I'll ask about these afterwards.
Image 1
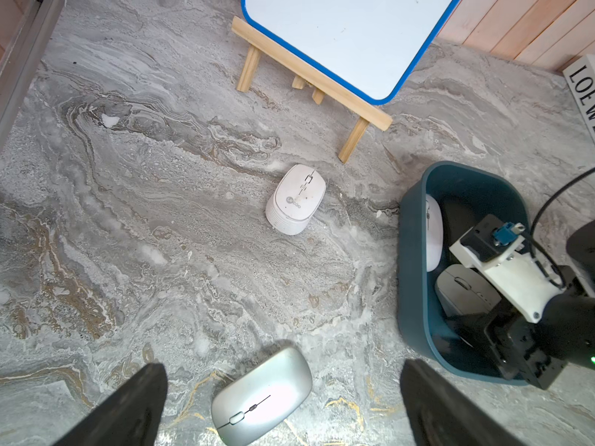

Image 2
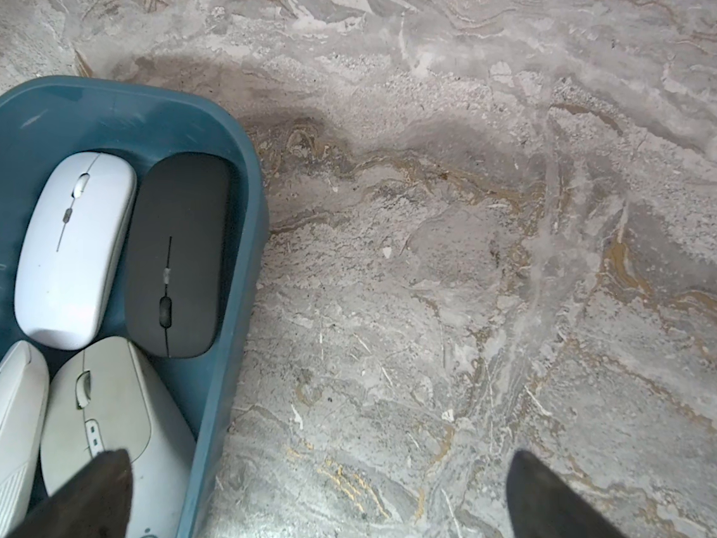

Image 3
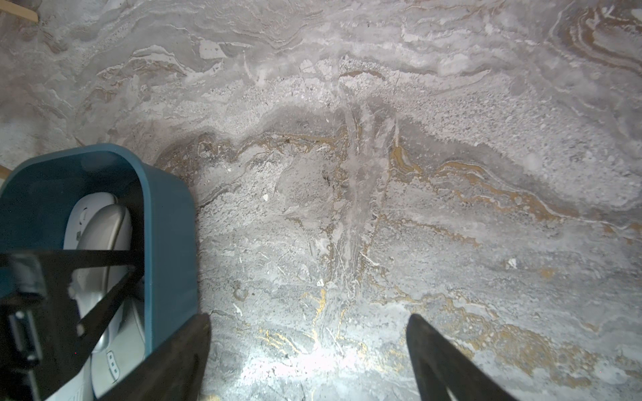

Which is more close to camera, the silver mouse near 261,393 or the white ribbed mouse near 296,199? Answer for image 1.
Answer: Of the silver mouse near 261,393 and the white ribbed mouse near 296,199, nearest the camera position is the silver mouse.
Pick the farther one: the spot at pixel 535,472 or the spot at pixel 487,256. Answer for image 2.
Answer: Comparing the spot at pixel 487,256 and the spot at pixel 535,472, the more distant object is the spot at pixel 487,256.
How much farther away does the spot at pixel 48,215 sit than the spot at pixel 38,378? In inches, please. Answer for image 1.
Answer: The difference in camera distance, the spot at pixel 48,215 minus the spot at pixel 38,378, is 1.5 in.
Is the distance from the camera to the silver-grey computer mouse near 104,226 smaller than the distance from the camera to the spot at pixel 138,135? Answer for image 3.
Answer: Yes
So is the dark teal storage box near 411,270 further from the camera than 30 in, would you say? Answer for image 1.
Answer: No
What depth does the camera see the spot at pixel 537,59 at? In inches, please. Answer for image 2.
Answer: The distance between the lens and the spot at pixel 537,59 is 10.2 in.
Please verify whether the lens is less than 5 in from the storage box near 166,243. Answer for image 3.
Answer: No
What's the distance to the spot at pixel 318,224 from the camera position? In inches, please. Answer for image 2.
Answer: The camera sees the spot at pixel 318,224 at a depth of 10.0 in.
